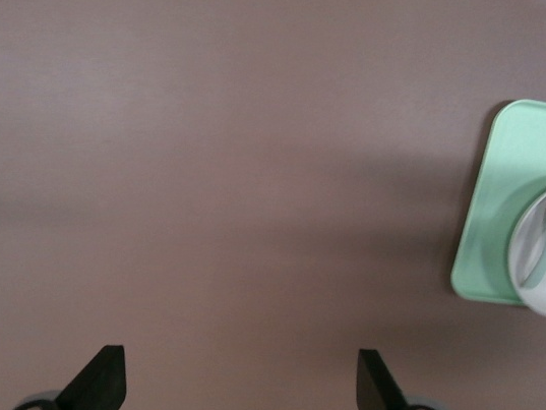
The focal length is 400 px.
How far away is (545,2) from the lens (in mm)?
482

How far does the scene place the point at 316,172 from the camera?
49.7 centimetres

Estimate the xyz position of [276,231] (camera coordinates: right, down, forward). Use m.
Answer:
(0.004, 0.034, 0.508)

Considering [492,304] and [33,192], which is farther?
[492,304]

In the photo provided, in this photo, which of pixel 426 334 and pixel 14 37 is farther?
pixel 426 334

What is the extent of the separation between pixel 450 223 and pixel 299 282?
0.712 feet

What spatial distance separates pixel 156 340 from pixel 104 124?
0.942ft

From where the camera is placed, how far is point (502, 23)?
0.482 meters

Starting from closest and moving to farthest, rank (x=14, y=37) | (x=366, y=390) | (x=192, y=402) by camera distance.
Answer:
(x=366, y=390)
(x=14, y=37)
(x=192, y=402)

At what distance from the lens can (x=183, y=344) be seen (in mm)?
528

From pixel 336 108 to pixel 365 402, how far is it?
398mm

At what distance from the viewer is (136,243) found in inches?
19.50

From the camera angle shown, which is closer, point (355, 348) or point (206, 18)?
point (206, 18)

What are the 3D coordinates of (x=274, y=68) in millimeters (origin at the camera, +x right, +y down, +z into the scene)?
(1, -159, 468)

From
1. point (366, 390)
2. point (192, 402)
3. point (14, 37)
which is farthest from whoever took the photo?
point (192, 402)

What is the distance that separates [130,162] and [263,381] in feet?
1.144

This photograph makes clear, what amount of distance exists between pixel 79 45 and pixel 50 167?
14.5 centimetres

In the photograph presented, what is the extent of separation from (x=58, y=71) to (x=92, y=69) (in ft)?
0.123

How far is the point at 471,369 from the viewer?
1.887 ft

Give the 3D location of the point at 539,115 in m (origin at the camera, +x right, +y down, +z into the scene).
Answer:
(0.338, -0.113, 0.506)

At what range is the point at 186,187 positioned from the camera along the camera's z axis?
487 mm

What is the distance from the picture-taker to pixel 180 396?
1.782 feet

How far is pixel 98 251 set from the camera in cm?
49.3
